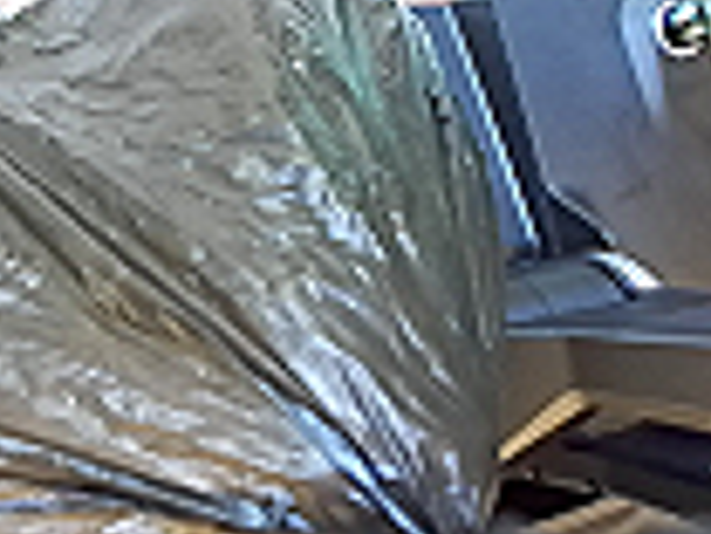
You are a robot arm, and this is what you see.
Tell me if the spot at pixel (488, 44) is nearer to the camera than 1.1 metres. Yes.
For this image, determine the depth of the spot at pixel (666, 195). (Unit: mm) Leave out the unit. 575
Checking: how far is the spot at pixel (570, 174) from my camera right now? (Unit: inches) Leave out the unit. 21.5
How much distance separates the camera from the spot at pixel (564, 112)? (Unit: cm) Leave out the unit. 55.4
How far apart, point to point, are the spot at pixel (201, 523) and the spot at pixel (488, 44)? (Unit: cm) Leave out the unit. 52.5
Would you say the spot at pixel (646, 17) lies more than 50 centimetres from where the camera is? Yes.
